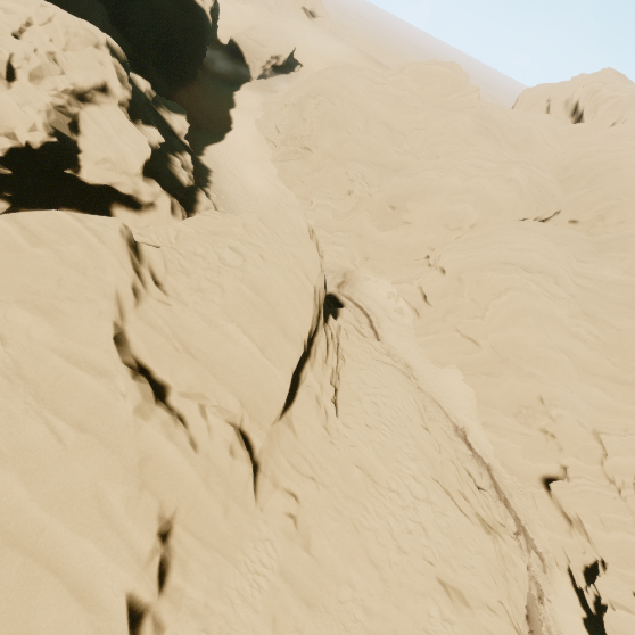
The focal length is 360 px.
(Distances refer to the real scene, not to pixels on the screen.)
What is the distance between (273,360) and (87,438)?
17.7 ft

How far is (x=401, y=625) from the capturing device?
10.7m

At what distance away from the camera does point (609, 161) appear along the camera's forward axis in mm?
30421

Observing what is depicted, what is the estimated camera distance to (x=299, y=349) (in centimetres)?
1278

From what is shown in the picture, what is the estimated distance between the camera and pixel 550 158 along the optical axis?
123 ft

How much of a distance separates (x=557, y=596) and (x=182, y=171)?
37.0 meters

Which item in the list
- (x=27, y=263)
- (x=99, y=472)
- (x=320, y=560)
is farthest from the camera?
(x=320, y=560)

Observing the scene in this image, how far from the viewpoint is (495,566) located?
13.9 m

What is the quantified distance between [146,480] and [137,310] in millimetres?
4274

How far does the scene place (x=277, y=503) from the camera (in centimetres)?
1101

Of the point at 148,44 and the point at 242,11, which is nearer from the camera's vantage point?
the point at 148,44

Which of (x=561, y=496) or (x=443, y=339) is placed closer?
(x=561, y=496)

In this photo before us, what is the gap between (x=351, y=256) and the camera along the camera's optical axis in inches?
1340

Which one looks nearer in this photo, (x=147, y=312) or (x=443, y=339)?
(x=147, y=312)

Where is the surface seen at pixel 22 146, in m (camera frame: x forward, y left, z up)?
(18.35, 14.48, 8.44)

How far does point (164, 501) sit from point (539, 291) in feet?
84.5

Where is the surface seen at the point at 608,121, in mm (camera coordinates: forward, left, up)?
(36689, -30526, 20599)

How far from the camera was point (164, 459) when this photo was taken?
8653mm

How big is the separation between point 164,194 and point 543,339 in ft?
91.7

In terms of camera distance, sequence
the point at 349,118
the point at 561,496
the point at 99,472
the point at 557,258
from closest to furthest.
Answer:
the point at 99,472 → the point at 561,496 → the point at 557,258 → the point at 349,118

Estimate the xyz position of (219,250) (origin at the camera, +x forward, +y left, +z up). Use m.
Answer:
(12.61, 3.36, 2.29)

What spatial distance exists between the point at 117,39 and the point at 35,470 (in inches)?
1747

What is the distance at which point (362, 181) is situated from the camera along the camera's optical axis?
34863 mm
